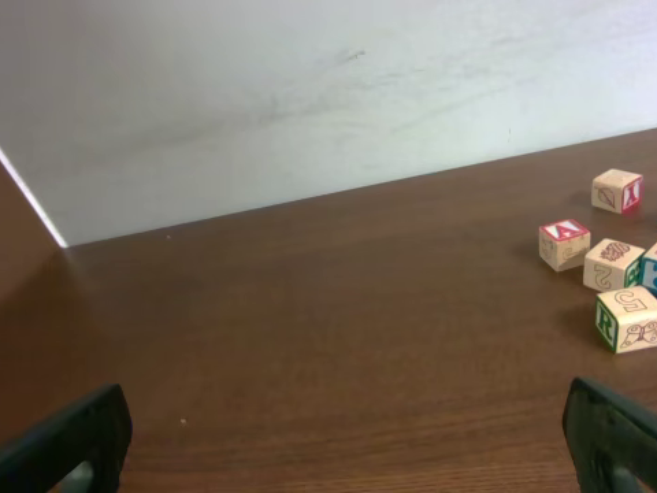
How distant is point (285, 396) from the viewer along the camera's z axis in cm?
33.0

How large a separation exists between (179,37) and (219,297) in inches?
12.76

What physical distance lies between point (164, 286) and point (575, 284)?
1.406ft

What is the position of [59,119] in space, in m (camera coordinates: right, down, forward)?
(-0.365, -0.172, 0.617)

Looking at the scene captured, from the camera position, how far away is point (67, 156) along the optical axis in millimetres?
646

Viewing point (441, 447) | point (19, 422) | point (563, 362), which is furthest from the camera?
point (19, 422)

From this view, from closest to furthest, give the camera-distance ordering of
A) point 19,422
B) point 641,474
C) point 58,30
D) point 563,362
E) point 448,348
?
point 641,474, point 563,362, point 448,348, point 19,422, point 58,30

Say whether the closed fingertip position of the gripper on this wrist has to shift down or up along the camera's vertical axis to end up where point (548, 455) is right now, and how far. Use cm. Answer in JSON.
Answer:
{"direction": "down", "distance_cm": 8.2}

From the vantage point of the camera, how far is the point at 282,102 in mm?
578

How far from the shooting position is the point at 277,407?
0.32 meters

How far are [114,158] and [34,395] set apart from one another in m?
0.35

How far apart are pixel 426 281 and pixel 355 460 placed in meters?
0.18

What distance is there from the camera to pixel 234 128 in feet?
1.97

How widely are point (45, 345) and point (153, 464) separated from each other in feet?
0.84

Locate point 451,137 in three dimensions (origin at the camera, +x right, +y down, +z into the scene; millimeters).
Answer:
(163, -145, 582)

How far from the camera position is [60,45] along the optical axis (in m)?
0.57

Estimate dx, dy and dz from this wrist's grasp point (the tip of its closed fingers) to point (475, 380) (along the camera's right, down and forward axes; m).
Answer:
(0.096, 0.056, 0.200)

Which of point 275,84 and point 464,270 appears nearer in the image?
point 464,270

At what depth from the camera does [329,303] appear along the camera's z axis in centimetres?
41.3

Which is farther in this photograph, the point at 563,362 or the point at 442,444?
the point at 563,362

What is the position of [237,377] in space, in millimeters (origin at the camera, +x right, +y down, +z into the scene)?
(-73, 105, 361)

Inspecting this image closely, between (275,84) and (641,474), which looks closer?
(641,474)

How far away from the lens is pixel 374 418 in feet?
0.96

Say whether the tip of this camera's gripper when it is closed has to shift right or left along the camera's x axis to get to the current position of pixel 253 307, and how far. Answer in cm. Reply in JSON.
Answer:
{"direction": "left", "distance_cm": 7.6}

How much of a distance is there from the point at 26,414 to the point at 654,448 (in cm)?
46.4

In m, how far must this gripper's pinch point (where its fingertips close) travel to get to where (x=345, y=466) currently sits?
0.20

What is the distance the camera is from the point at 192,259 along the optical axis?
0.57 meters
